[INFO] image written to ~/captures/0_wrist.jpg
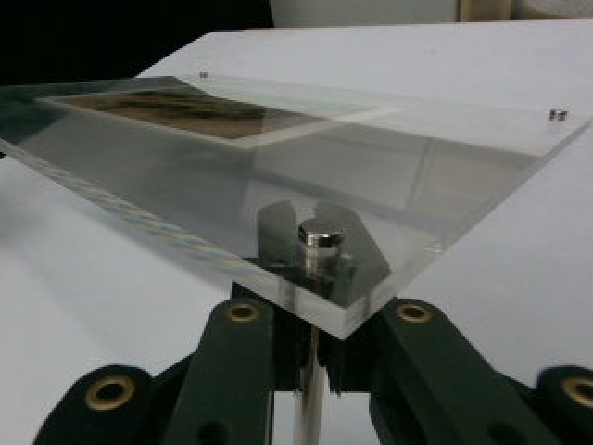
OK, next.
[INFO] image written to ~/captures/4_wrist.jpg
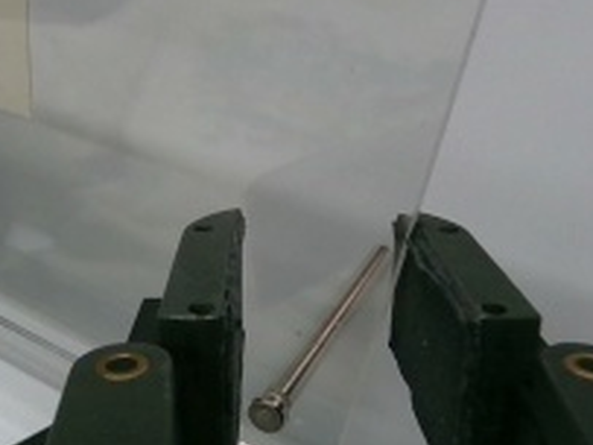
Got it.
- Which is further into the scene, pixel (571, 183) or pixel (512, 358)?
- Pixel (571, 183).
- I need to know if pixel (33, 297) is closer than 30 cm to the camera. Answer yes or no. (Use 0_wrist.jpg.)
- Yes.
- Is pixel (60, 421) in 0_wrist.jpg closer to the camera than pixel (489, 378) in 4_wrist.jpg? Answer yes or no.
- Yes.
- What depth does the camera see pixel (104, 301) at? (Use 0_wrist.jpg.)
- ~20.4 cm.
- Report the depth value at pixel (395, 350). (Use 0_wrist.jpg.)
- ~6.5 cm.
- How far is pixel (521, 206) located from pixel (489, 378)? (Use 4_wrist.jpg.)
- ~11.4 cm.
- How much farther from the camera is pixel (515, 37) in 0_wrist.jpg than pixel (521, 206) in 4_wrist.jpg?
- 15.0 cm.
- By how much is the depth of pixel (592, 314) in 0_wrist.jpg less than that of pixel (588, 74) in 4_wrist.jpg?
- 6.2 cm.
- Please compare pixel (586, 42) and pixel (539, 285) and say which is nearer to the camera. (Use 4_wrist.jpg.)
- Pixel (539, 285).
